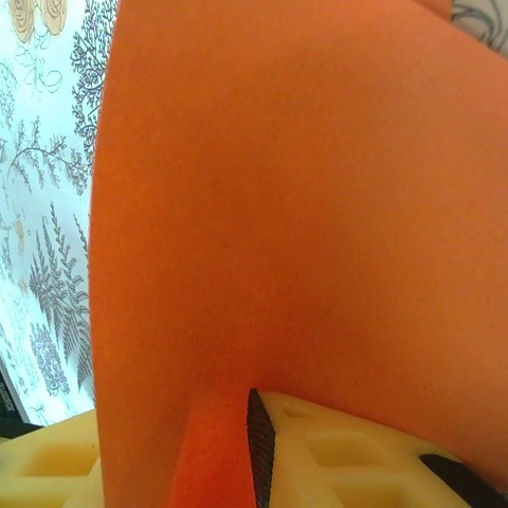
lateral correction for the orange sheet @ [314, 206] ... right
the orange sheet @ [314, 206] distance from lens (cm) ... 7.4
